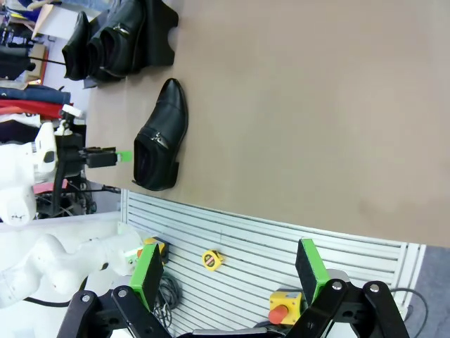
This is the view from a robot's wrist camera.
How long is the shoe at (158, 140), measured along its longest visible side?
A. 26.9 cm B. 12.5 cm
A.
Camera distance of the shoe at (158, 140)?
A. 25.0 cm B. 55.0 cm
B.
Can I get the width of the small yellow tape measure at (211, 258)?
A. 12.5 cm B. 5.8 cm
B.
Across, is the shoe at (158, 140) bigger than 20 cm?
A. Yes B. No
B.
